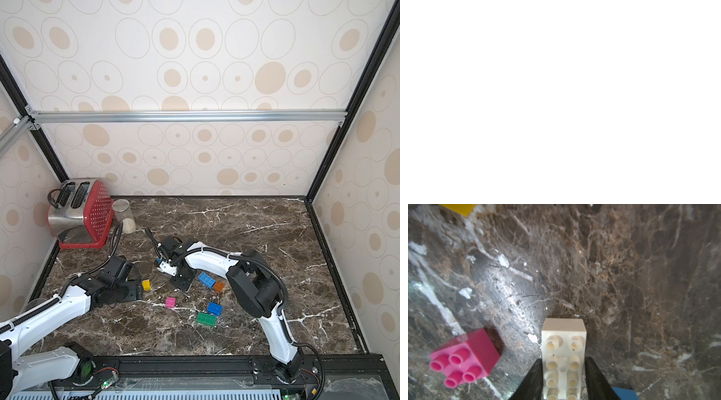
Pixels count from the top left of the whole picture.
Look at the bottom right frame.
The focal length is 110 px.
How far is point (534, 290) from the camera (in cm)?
8.7
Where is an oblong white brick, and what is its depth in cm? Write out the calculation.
Pixel: (564, 339)
Opposite edges: (542, 358), (584, 358)
Apparent size = 584 - 542 = 42 px
Physical size ≈ 3.2 cm
Distance = focal length · physical size / apparent size = 110 · 3.2 / 42 = 8.4 cm
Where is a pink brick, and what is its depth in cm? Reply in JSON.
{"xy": [463, 357], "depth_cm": 7.8}
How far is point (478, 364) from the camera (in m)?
0.084
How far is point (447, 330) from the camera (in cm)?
9.6
